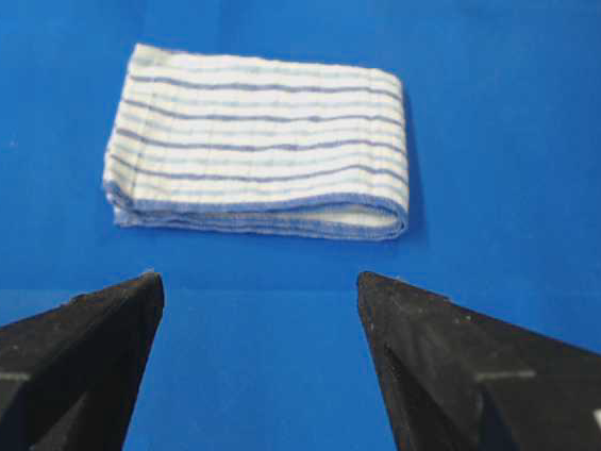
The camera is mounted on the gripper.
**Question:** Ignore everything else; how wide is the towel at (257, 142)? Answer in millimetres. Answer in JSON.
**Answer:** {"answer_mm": 177}

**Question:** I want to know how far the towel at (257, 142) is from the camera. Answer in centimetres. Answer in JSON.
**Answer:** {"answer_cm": 42.2}

